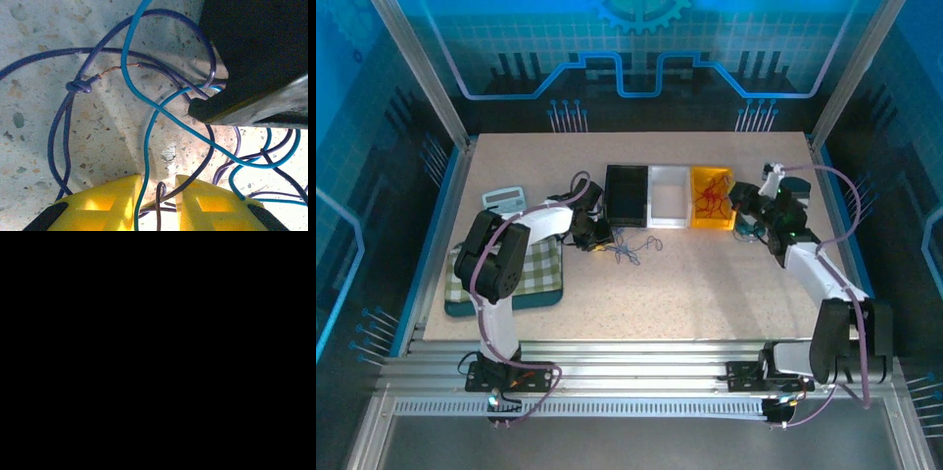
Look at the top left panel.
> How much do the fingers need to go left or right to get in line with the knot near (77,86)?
2.7 cm to the left.
